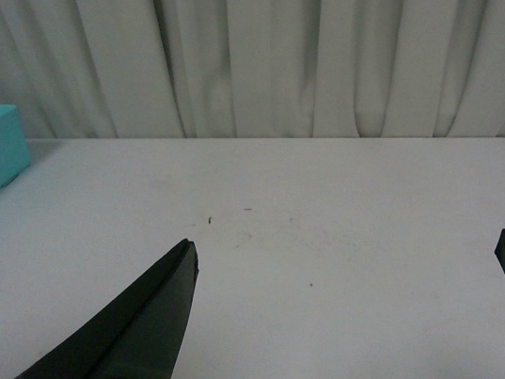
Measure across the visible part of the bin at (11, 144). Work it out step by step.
Actual size ≈ 11.1 cm
Edge pixels: (15, 106), (15, 177)
Size in the image = 177 - 106 = 71 px
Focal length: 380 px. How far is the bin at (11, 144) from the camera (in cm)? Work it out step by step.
Distance = focal length * actual size / size in the image = 380 * 11.1 / 71 = 59.4 cm
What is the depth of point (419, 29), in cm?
55.5
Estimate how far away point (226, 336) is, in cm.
35.7
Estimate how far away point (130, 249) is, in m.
0.454
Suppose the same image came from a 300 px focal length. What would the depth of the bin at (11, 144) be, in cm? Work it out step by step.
Distance = focal length * actual size / size in the image = 300 * 11.1 / 71 = 46.9 cm
